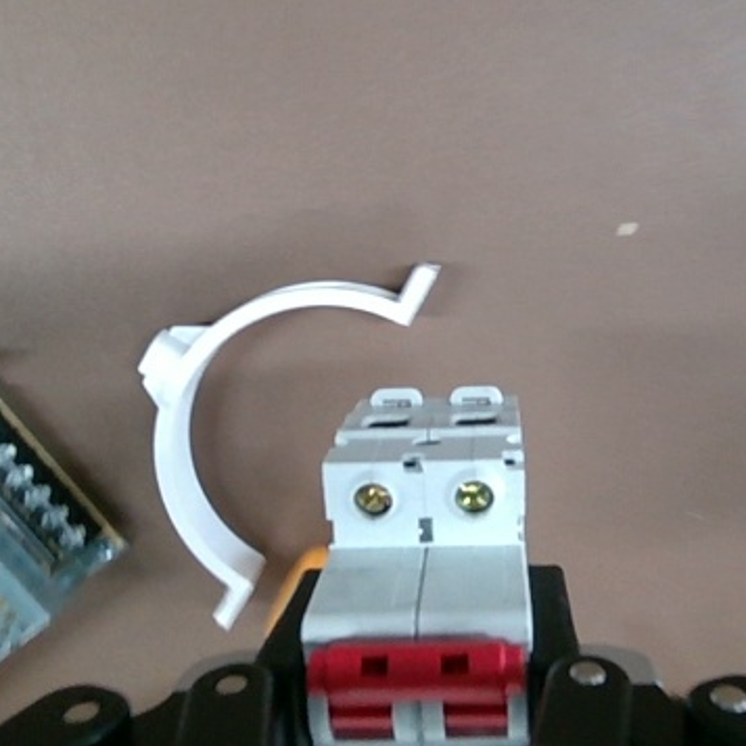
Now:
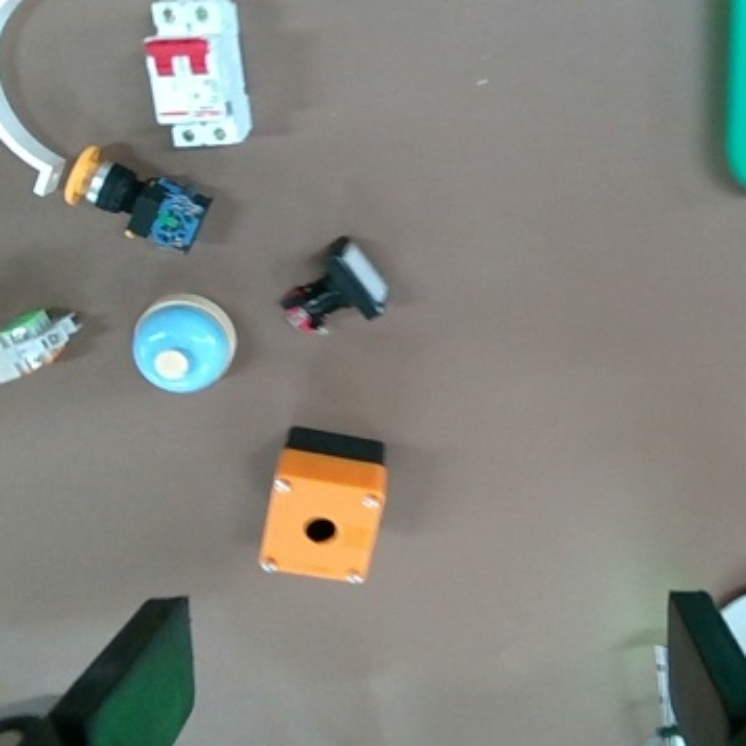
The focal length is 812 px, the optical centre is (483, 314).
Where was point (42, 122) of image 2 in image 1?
[242, 500]
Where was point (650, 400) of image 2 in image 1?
out of view
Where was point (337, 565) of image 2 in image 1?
out of view
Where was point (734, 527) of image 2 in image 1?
out of view
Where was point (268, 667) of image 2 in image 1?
out of view
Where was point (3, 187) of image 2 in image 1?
[160, 601]
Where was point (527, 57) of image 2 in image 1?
out of view
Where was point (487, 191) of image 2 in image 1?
out of view
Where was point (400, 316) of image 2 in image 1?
out of view
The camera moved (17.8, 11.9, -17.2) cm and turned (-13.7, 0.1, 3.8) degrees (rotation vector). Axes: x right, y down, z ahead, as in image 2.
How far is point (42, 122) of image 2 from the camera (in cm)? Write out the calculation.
Same point in image 1: (242, 500)
Lens distortion: small
Corrected for the turn = (242, 500) rotated by (13.7, -0.1, -3.8) degrees = (253, 318)
Shift in x = 253 − 42 = 211 px
Pixels from centre = 253 − 483 = -230 px
Depth = (focal length × move right − pixels from centre × move ahead) / shift = (812 × 17.8 − (-230) × (-17.2)) / 211 = (14453.6 − 3956) / 211 = 10497.6 / 211 = 49.8 cm
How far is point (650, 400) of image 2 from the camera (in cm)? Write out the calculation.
Same point in image 1: out of view, so can't triangulate
Depth by eye ≈ 59.0 cm
